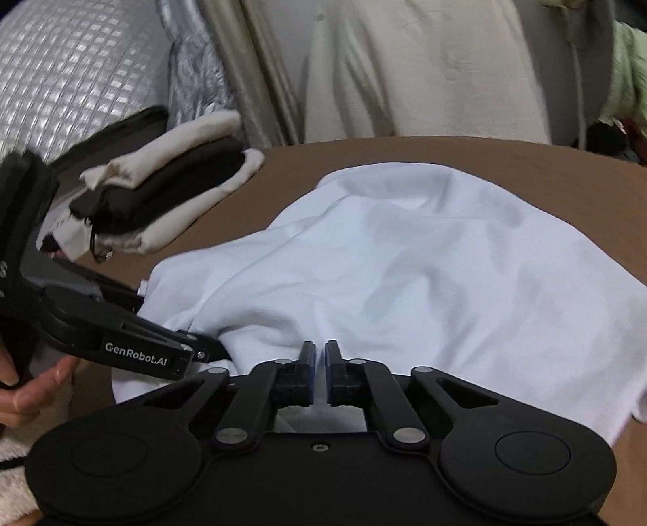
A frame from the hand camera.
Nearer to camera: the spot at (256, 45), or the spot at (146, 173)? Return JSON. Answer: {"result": "spot at (146, 173)"}
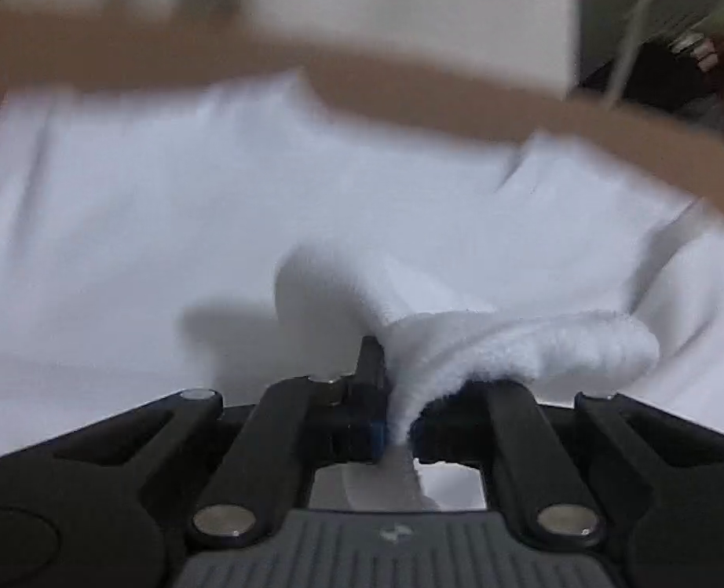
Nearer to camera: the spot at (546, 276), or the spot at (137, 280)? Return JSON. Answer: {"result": "spot at (137, 280)"}
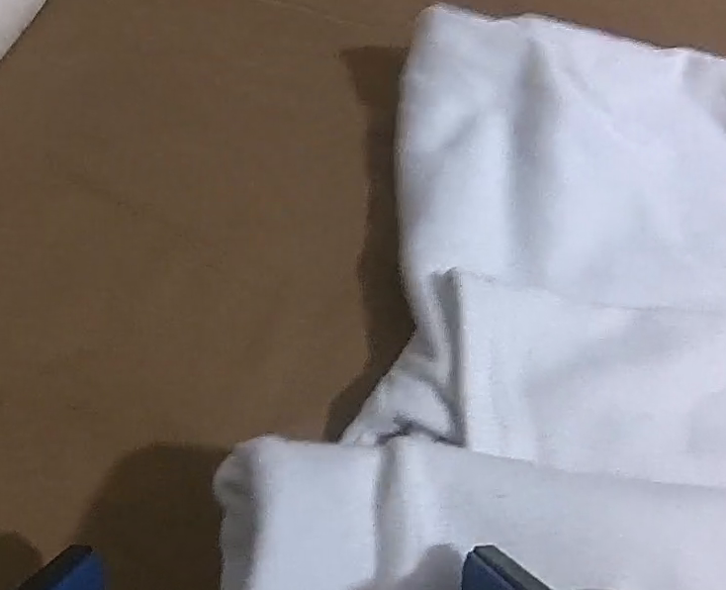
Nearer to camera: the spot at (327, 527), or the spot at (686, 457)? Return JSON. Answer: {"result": "spot at (327, 527)"}
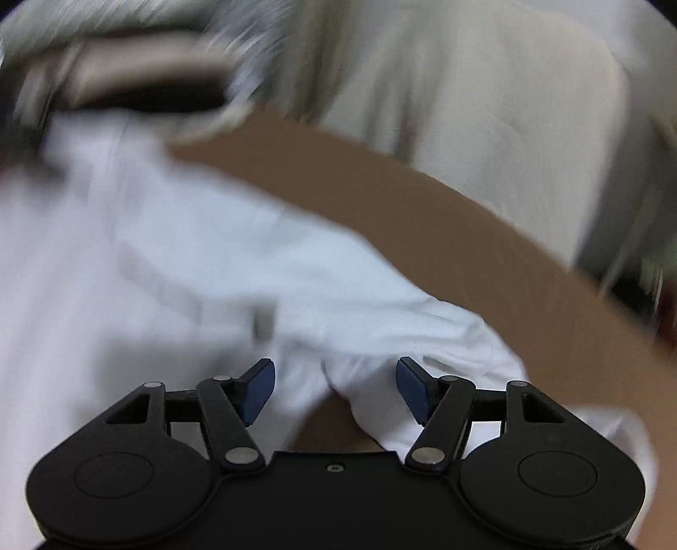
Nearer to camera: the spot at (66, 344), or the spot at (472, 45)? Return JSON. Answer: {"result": "spot at (66, 344)"}
